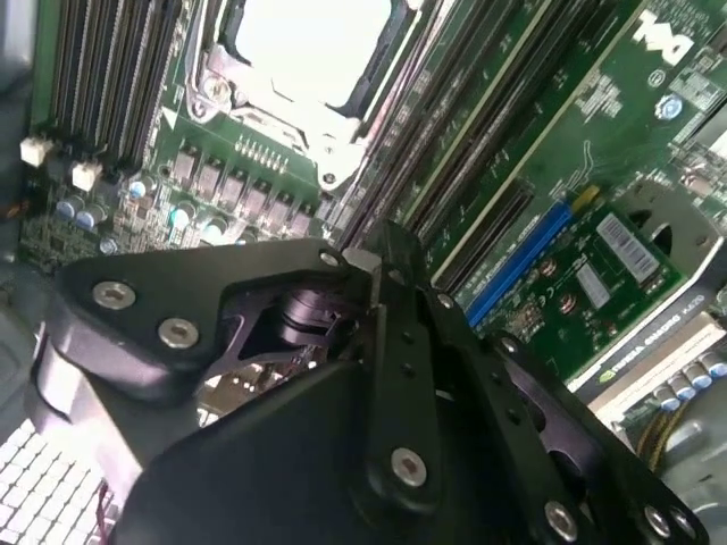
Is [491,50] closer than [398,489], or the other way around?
[398,489]

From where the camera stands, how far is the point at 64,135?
0.176 m

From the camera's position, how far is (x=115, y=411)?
2.60 inches

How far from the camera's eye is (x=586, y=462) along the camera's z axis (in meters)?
0.098

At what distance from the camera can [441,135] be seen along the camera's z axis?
167 millimetres

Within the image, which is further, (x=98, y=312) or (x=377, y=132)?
(x=377, y=132)

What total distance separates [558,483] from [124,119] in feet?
0.617

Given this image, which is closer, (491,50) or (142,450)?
(142,450)

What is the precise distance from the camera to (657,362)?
7.81 inches

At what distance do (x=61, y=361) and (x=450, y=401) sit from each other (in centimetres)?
7.2

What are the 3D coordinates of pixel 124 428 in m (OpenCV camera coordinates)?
(-0.034, 0.023, 0.065)

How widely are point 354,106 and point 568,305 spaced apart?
100mm

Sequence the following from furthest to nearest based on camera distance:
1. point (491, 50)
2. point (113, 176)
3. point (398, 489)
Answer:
point (113, 176) > point (491, 50) > point (398, 489)

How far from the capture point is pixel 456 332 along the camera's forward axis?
4.62 inches

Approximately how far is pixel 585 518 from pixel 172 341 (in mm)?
71

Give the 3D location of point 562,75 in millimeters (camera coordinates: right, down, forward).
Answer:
(63, -61, 140)

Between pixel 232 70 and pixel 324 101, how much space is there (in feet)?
0.111

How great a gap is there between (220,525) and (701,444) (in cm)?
24.3

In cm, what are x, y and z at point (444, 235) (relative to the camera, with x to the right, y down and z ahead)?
(3.5, -1.4, 18.9)

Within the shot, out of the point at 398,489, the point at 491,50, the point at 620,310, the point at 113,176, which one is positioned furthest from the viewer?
the point at 113,176

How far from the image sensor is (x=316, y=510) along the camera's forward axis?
0.060m

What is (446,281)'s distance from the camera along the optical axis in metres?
0.200

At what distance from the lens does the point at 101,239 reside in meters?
0.208
